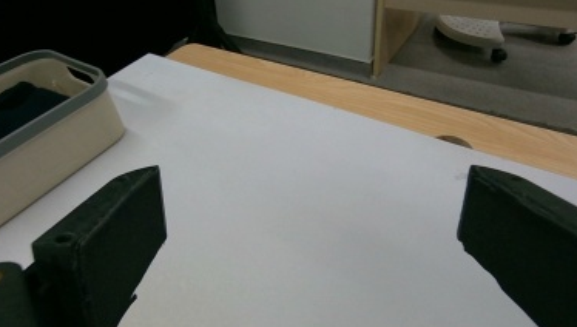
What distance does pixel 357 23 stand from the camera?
4.756ft

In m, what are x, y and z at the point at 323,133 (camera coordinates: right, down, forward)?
(0.042, -0.037, 0.413)

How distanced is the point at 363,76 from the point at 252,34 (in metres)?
0.664

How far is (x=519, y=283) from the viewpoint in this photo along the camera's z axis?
3.02 inches

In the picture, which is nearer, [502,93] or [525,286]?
[525,286]

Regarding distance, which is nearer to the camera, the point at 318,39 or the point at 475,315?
the point at 475,315

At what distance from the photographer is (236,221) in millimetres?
336

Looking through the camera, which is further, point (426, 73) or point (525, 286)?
point (426, 73)

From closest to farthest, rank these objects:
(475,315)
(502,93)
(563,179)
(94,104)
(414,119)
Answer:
(475,315) → (563,179) → (94,104) → (414,119) → (502,93)

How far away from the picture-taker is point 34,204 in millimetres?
384

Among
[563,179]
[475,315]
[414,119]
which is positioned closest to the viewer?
[475,315]

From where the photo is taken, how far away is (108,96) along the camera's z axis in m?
0.413

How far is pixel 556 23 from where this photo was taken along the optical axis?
3.632 feet

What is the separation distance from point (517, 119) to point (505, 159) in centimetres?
113.2

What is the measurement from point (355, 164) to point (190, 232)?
0.617 feet

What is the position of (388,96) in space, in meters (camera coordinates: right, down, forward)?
(0.143, -0.097, 0.485)

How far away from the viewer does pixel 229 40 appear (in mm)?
1561

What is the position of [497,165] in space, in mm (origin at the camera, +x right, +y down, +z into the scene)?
(215, 2, 347)

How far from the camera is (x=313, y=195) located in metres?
0.348

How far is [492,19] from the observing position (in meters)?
1.191

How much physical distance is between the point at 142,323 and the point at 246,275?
0.300 feet

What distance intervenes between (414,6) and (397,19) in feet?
0.791

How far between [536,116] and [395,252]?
1308 millimetres
